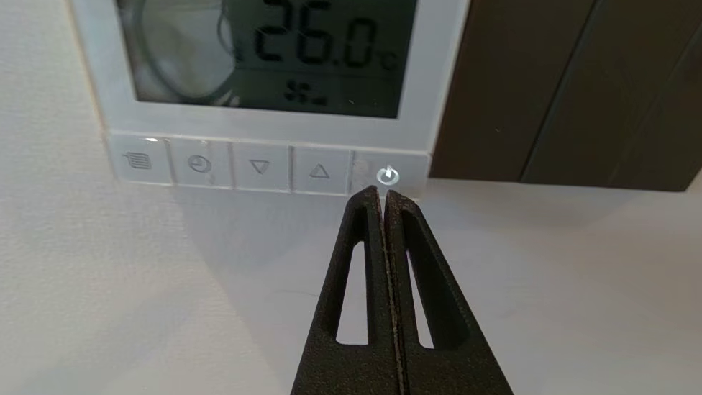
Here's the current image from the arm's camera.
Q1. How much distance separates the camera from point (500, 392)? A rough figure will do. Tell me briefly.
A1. It's about 7 cm away.

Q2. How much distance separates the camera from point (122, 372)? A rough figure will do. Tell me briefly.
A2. It's about 20 cm away.

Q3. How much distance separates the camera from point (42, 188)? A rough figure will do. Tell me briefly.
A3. It's about 15 cm away.

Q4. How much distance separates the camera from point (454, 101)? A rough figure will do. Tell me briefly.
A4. It's about 12 cm away.

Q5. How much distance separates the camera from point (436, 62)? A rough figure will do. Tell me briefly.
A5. It's about 11 cm away.

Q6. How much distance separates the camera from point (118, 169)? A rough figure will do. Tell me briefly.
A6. It's about 12 cm away.

